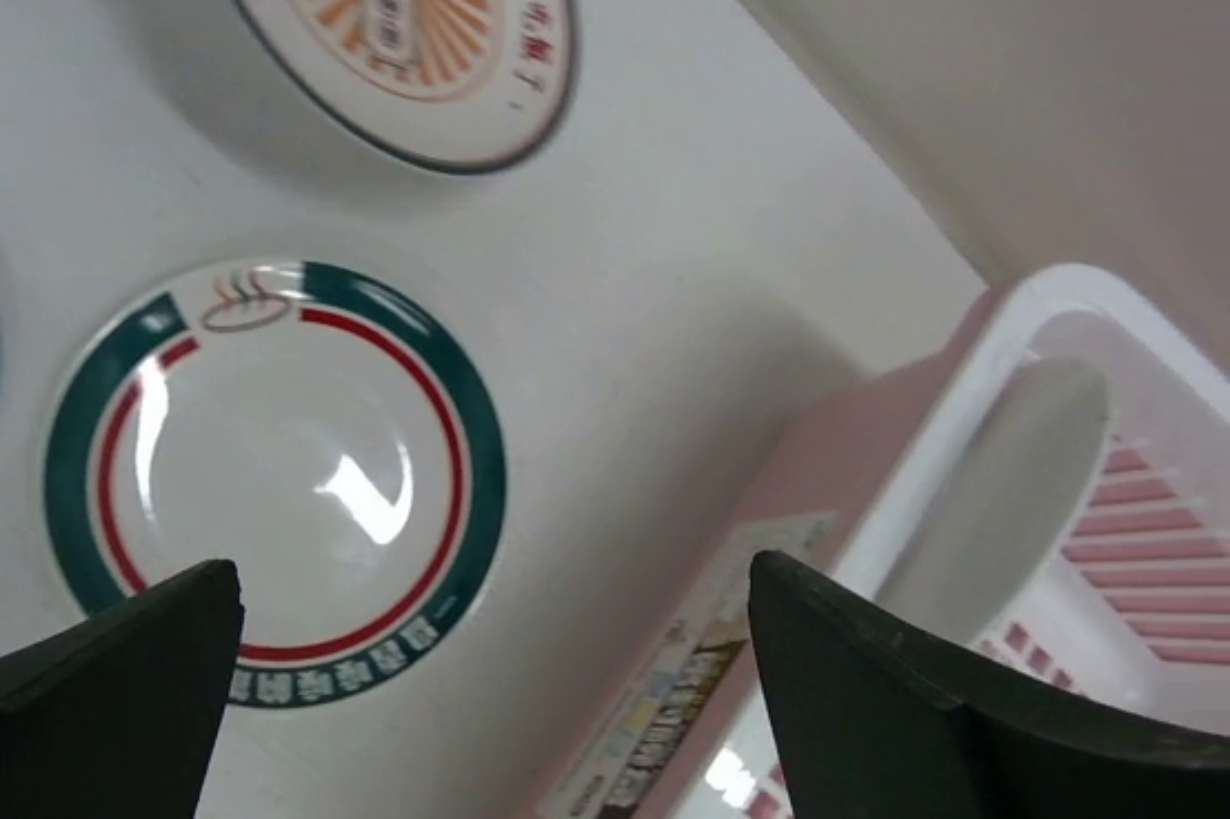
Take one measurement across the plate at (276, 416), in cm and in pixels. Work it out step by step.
Real size ≈ 17.6 cm
Opposite edges: (87, 355), (475, 596)
Size in pixels = √((475 − 87)² + (596 − 355)²) = 457 px
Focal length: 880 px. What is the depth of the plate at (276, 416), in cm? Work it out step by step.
Depth = focal length × real size / size in pixels = 880 × 17.6 / 457 = 33.9 cm
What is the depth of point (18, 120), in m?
0.335
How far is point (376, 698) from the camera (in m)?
0.358
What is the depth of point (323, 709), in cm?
35.1
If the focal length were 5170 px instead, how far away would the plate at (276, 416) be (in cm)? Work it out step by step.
Depth = focal length × real size / size in pixels = 5170 × 17.6 / 457 = 199.1 cm
